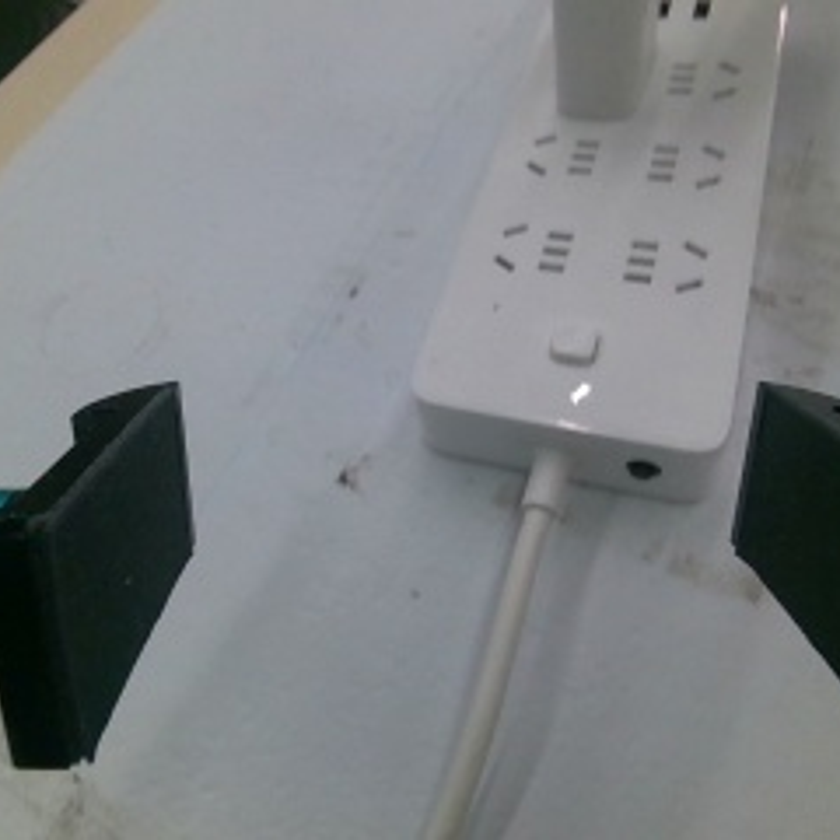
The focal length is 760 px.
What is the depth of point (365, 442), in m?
0.24
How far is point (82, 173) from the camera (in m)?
0.35
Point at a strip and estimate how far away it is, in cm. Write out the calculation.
Location: (607, 295)
Opposite edges: (463, 240), (751, 276)
Span in the image = √((751 - 463)² + (276 - 240)²) = 290 px
True span ≈ 8.6 cm
Distance = focal length × true span / span in the image = 760 × 8.6 / 290 = 22.5 cm
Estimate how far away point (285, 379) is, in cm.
26.4
